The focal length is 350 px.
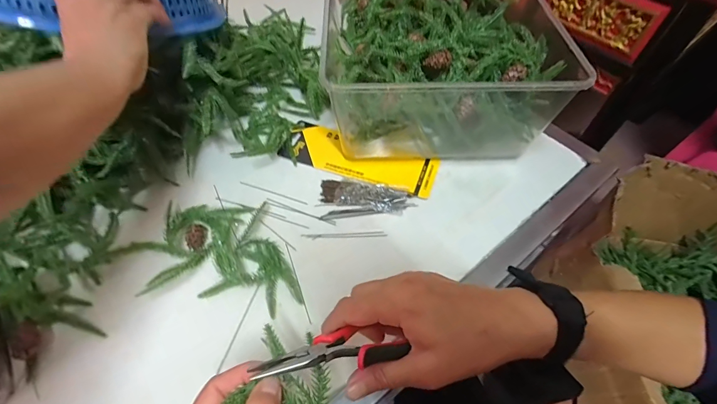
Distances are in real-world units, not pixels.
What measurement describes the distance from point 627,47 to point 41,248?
1087 mm

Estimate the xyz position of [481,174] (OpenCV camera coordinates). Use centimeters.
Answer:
(17.4, -4.0, 49.8)

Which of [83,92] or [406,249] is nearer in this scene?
[83,92]

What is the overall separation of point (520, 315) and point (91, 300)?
1.403 ft

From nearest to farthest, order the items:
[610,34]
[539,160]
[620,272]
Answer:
[539,160]
[620,272]
[610,34]

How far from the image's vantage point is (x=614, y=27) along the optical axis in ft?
2.515

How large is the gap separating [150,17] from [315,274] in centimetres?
31.7

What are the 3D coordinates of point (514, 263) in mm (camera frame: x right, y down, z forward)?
(186, 74, 418)

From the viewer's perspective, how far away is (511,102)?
46.2cm

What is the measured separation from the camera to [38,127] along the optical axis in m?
0.220

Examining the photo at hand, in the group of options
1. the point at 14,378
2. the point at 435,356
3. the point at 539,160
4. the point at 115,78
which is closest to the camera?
the point at 435,356

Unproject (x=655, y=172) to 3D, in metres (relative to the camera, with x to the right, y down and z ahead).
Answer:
(0.788, -0.077, 0.928)

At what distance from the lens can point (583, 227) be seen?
33.67 inches

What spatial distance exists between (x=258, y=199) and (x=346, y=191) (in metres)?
0.117

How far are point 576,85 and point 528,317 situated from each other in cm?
26.7

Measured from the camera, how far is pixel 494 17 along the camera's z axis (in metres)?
0.526

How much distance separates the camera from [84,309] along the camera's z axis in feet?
1.237

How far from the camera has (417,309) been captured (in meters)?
0.238

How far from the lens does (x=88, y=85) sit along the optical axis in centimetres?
26.3

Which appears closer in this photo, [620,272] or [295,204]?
[295,204]

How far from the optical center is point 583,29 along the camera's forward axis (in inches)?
31.95

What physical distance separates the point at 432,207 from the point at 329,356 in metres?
0.264

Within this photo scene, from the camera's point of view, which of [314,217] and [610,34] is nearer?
[314,217]
